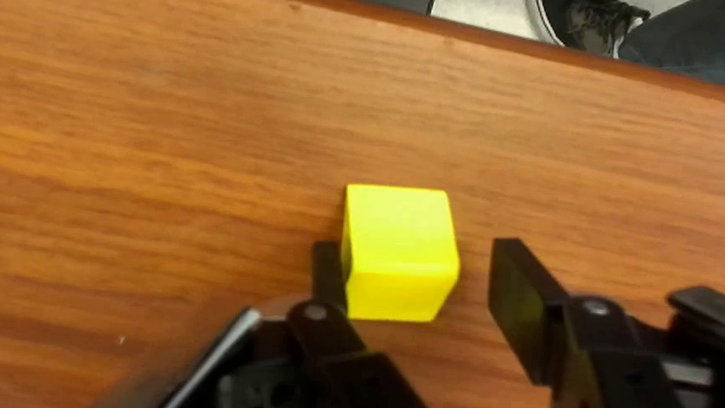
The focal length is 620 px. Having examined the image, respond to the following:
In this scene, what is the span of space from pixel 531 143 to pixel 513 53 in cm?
2.9

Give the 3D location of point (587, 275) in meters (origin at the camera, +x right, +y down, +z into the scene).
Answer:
(0.076, 0.024, 0.217)

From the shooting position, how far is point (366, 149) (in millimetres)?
197

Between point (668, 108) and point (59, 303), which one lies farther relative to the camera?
point (668, 108)

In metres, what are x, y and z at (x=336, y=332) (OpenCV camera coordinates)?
(-0.005, 0.024, 0.118)

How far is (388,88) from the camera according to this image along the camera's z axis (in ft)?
0.644

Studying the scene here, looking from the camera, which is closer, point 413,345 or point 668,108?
point 413,345

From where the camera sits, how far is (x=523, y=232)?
21.1cm

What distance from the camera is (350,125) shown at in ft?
0.642

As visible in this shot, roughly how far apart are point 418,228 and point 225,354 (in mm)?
89

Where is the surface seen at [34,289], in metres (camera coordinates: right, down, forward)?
(-0.100, 0.026, 0.183)

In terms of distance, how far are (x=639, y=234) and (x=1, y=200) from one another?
206mm

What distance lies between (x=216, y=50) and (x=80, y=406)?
0.119 m

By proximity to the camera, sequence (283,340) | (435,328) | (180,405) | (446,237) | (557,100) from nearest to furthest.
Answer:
(180,405) → (283,340) → (435,328) → (446,237) → (557,100)

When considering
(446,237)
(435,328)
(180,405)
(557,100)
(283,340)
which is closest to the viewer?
(180,405)

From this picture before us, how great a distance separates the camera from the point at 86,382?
18.9 centimetres

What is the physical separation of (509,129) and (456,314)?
3.05 inches

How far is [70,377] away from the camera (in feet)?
0.616

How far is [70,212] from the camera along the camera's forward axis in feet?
0.601

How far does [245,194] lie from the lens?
192 mm

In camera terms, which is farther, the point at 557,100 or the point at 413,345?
the point at 557,100

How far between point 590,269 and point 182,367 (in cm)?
15.7

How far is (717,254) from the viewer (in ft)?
0.736
